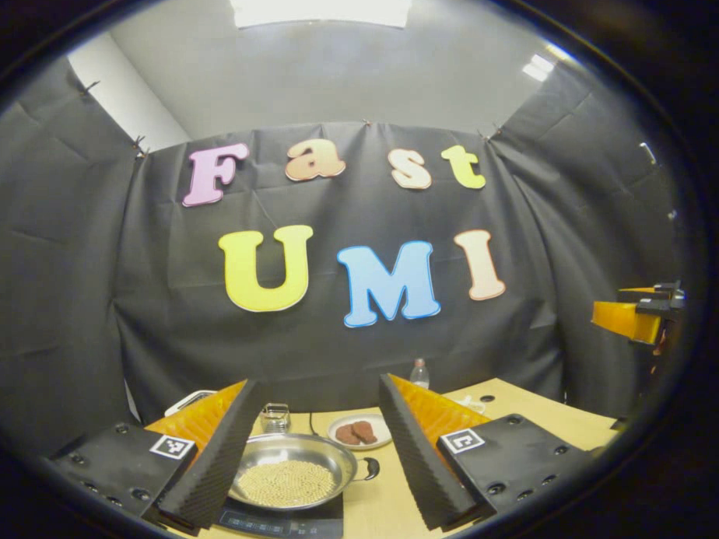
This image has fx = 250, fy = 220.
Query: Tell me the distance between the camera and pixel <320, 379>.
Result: Approx. 79.4 cm
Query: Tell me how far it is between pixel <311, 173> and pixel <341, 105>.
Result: Approx. 174.7 cm
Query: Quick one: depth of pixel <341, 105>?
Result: Approx. 199.9 cm
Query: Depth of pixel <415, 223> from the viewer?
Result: Approx. 96.6 cm
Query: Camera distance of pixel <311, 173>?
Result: Approx. 97.6 cm
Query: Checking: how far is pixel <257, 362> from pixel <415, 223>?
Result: Approx. 84.3 cm
